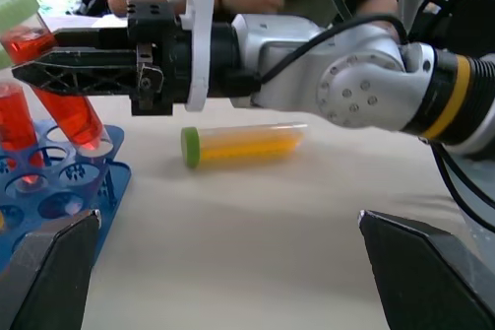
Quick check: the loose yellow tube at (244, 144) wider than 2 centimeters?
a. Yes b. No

a

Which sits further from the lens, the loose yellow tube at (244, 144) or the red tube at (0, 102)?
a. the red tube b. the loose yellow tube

b

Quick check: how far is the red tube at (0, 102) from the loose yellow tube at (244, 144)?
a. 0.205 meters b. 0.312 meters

a

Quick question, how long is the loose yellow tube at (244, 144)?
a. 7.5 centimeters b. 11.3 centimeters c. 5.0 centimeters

b

